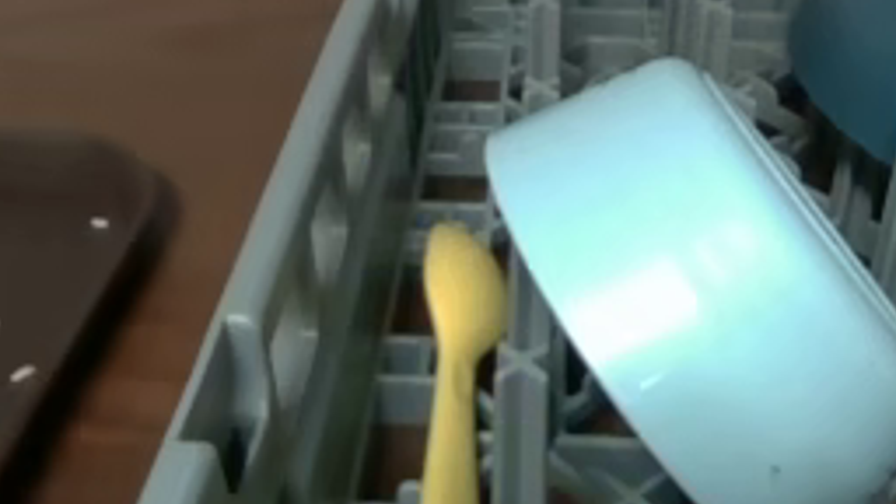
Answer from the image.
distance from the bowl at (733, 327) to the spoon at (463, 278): 0.130 m.
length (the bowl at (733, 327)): 0.100 m.
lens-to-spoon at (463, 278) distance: 0.325 m.
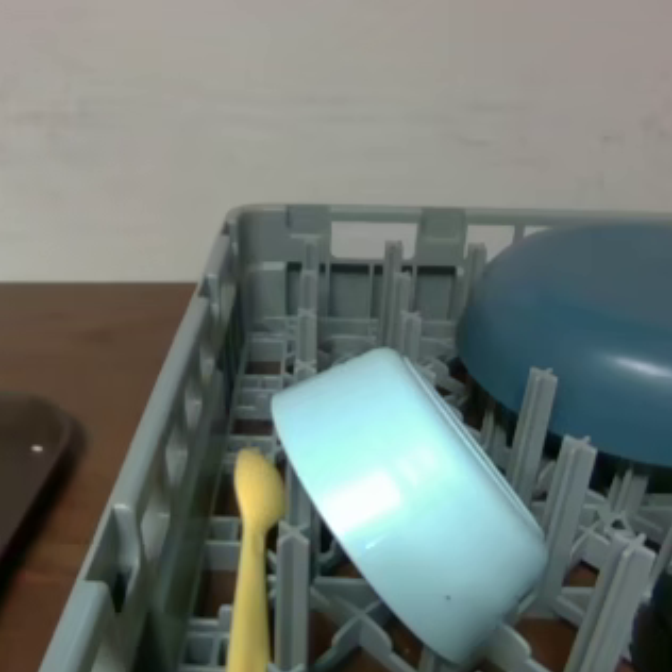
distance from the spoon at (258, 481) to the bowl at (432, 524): 0.133 m.
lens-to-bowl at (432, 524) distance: 0.206 m.
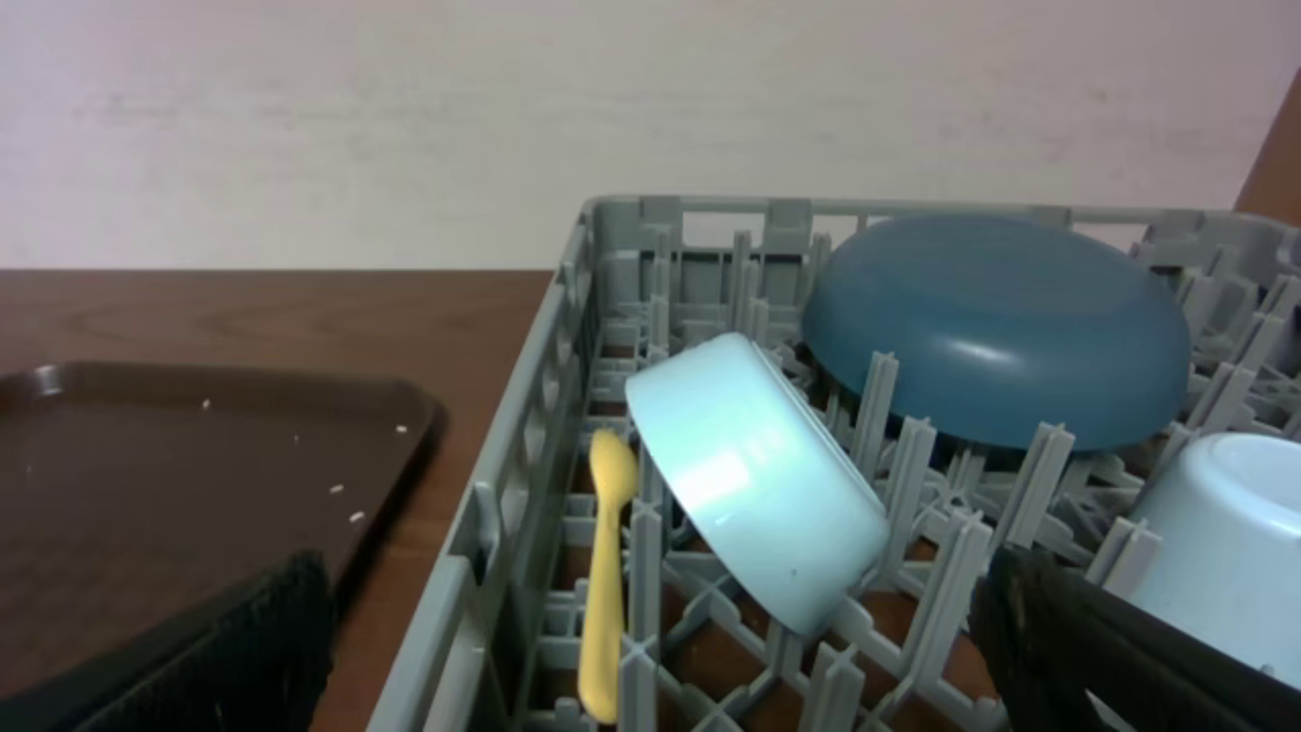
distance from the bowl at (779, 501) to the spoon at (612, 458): 0.133 m.
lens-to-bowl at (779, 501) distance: 0.206 m.
